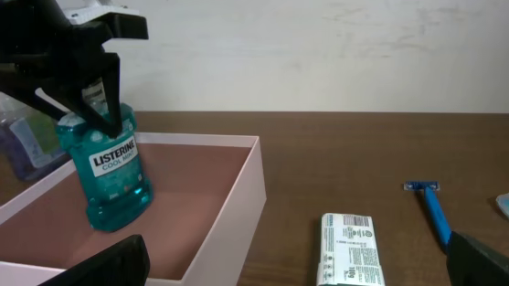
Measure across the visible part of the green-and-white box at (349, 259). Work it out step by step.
Physical size ≈ 5.1 cm
Opposite edges: (320, 257), (378, 261)
Size in the image = √((378 - 320)² + (261 - 257)²) = 58 px
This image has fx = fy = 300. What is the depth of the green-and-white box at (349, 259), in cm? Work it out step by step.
Distance from the camera = focal length × physical size / size in the image = 300 × 5.1 / 58 = 26.4 cm
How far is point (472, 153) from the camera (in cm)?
45.9
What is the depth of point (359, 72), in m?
0.580
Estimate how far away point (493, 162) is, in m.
0.436
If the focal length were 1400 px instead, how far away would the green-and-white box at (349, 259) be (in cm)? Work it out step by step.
Distance from the camera = focal length × physical size / size in the image = 1400 × 5.1 / 58 = 123.1 cm
